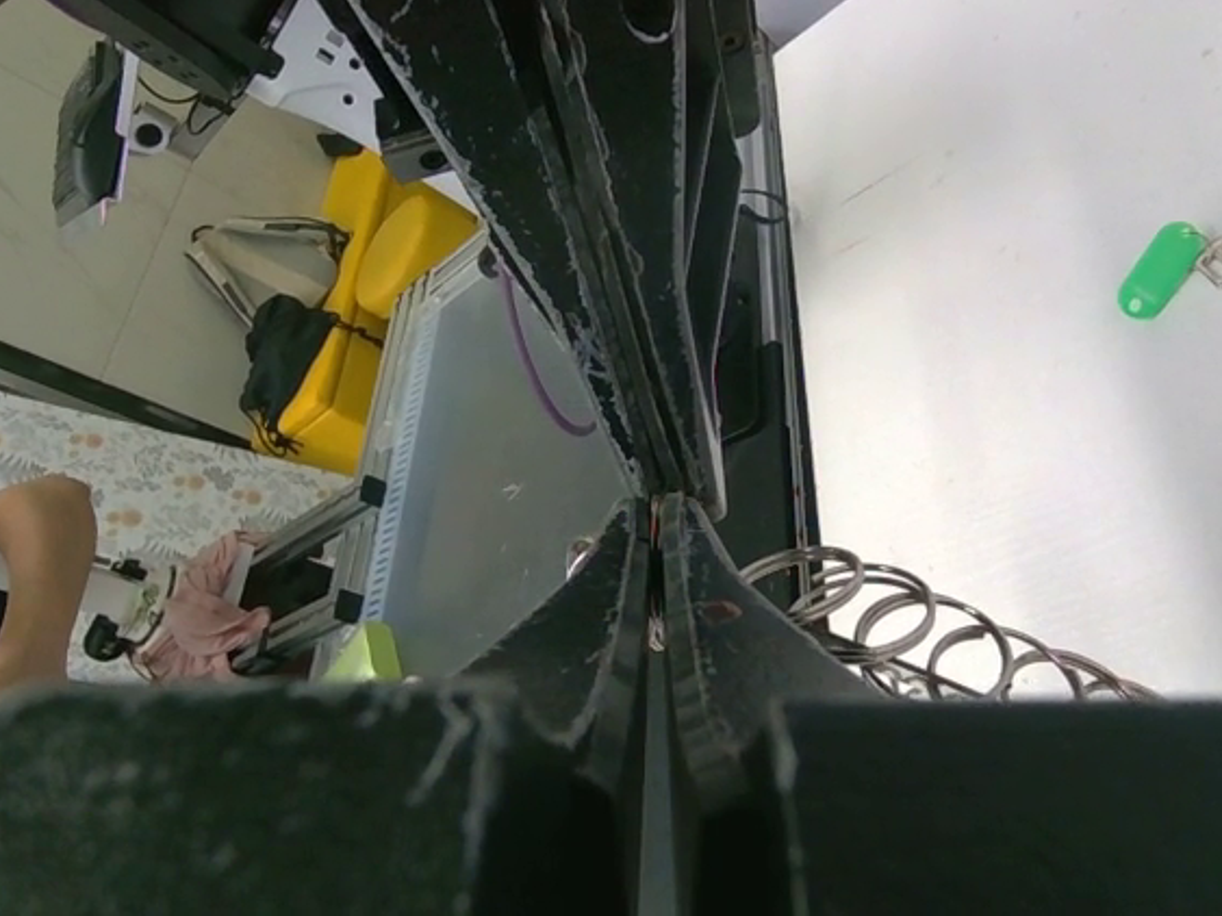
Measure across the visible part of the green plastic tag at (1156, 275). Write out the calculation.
Actual size ≈ 4.7 cm
Edge pixels: (1128, 313), (1192, 228)
Size in pixels = sqrt((1192 - 1128)^2 + (313 - 228)^2) = 106 px
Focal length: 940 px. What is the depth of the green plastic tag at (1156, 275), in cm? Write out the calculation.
Depth = focal length * actual size / size in pixels = 940 * 4.7 / 106 = 41.7 cm
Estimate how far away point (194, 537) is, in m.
2.434
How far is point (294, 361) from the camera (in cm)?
258.1
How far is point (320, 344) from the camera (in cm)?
258.8
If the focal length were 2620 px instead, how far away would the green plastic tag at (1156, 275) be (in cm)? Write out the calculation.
Depth = focal length * actual size / size in pixels = 2620 * 4.7 / 106 = 116.2 cm
